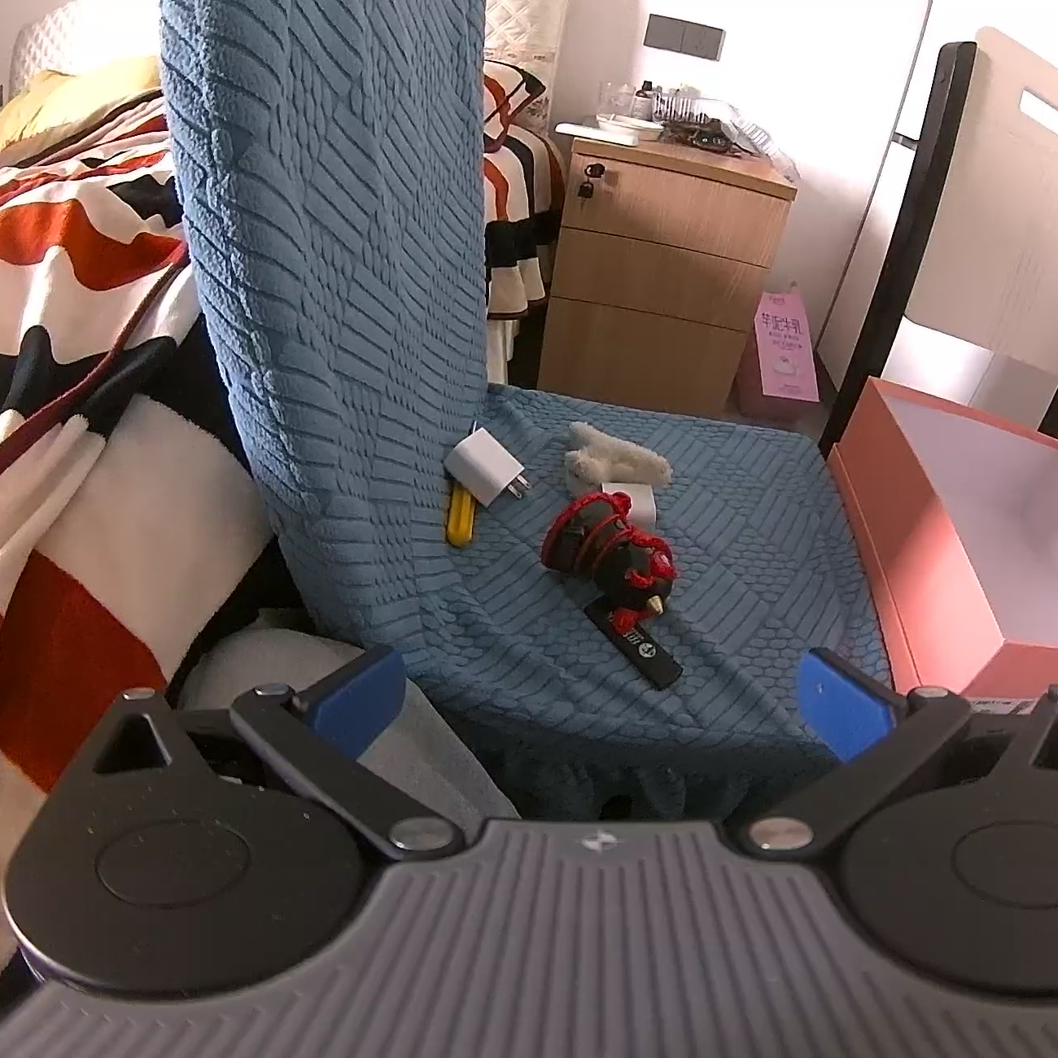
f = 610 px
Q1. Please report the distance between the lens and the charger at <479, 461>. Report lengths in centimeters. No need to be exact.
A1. 47 cm

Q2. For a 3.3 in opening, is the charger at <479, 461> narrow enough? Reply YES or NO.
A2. YES

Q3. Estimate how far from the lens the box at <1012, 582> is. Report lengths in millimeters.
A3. 520 mm

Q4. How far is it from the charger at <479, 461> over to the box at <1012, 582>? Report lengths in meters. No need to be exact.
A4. 0.53 m

